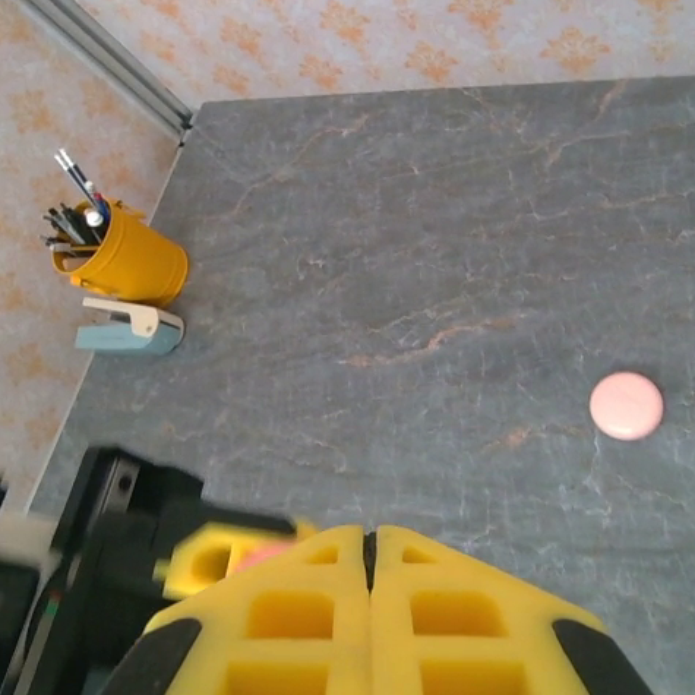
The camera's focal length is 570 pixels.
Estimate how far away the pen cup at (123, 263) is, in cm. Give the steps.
Real span ~ 9.3 cm
Opposite edges: (98, 293), (153, 231)
Span in the image = sqrt((153 - 98)**2 + (293 - 231)**2) = 83 px
Depth = focal length * real span / span in the image = 570 * 9.3 / 83 = 63.9 cm
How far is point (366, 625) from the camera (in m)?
0.06
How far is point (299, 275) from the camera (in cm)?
61.3
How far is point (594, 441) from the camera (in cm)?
42.9
